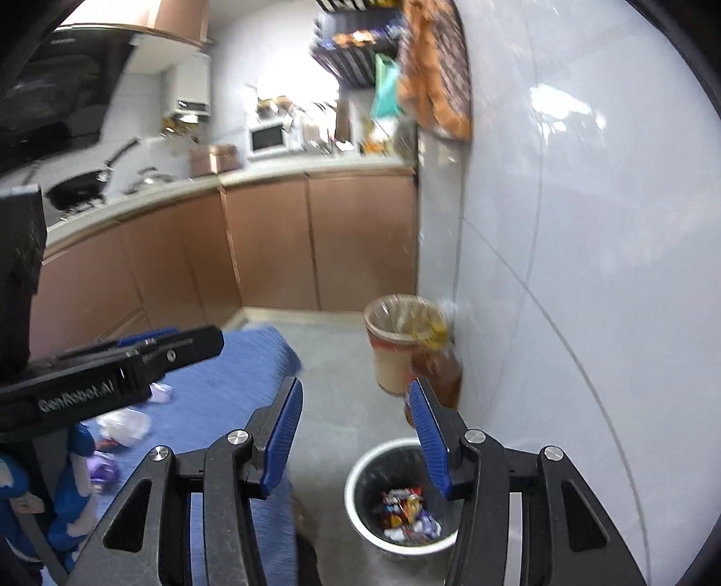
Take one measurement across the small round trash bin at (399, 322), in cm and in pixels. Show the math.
True span ≈ 31.2 cm
Edges: (374, 370), (414, 295)
Apparent span = √((414 − 374)² + (370 − 295)²) = 85 px
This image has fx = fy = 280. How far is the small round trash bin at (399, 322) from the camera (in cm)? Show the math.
Distance from the camera = focal length × true span / apparent span = 280 × 31.2 / 85 = 102.8 cm
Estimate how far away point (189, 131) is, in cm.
133.0
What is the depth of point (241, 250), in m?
1.278
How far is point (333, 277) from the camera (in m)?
1.263
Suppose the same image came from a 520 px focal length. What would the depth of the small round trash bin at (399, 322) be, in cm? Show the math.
Distance from the camera = focal length × true span / apparent span = 520 × 31.2 / 85 = 190.9 cm
